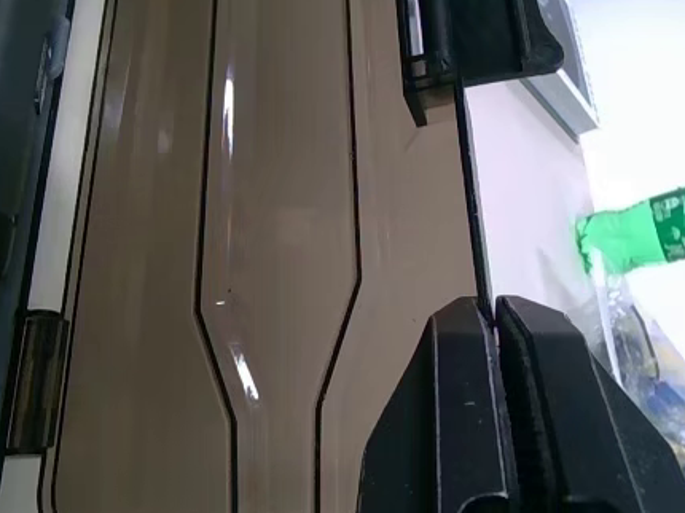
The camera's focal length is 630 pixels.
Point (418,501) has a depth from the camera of 0.060 m.
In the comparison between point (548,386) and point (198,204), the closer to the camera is point (548,386).
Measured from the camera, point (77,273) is 0.154 m away.
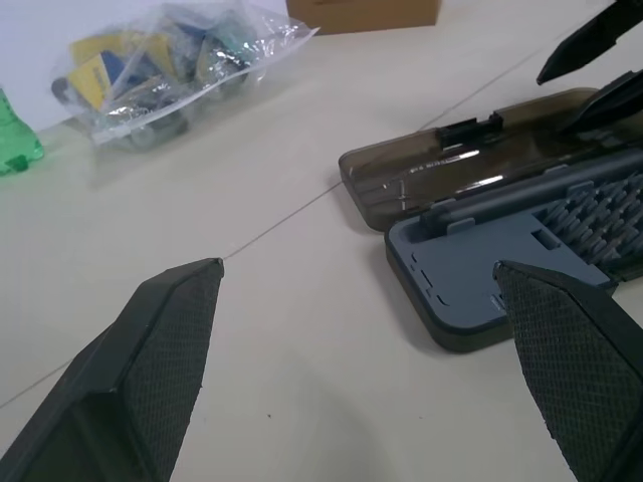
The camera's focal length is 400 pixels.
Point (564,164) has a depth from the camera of 0.252 m.
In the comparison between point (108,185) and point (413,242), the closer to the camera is point (413,242).
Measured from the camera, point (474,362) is 0.173 m away.
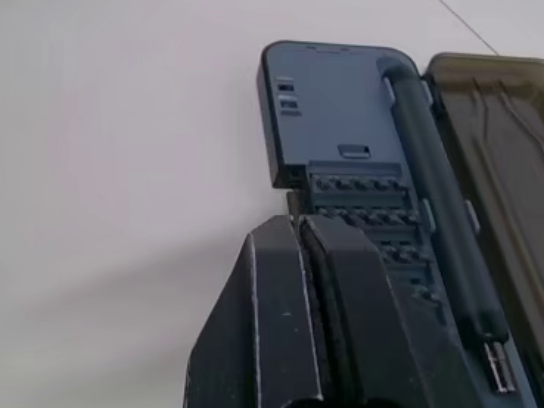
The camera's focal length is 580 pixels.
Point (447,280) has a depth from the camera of 0.233 m.
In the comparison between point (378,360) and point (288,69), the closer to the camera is point (378,360).
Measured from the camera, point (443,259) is 0.238 m away.
